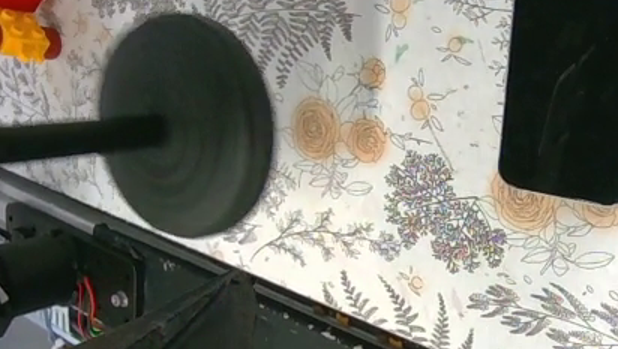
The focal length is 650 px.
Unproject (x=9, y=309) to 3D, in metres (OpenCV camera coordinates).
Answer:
(-0.231, 0.108, 0.566)

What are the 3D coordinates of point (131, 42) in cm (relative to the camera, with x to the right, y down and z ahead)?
(-8.8, -6.7, 36.0)

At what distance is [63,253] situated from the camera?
604 millimetres

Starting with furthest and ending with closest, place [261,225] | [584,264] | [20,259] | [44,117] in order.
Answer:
[44,117] > [20,259] > [261,225] > [584,264]

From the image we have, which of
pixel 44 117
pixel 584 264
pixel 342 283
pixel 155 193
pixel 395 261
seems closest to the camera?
pixel 584 264

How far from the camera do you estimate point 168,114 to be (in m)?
0.338

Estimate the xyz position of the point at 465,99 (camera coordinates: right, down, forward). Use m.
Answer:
(0.085, -0.041, 0.344)

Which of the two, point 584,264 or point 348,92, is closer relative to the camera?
point 584,264

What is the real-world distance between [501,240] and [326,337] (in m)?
0.152

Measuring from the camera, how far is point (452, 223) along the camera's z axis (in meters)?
0.360

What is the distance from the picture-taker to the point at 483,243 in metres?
0.348

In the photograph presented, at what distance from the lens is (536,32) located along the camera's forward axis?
0.307 m

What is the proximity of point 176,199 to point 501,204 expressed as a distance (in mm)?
169

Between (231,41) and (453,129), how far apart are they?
0.124m

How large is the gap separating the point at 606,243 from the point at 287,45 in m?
0.234

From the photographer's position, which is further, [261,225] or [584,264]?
[261,225]

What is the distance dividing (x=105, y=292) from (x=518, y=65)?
421mm

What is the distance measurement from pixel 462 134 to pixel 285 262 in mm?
166

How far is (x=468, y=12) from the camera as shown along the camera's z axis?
337mm

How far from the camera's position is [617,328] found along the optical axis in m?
0.301

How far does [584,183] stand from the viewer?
0.298 meters

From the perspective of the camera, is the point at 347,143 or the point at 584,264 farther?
the point at 347,143

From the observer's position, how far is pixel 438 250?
0.368 meters
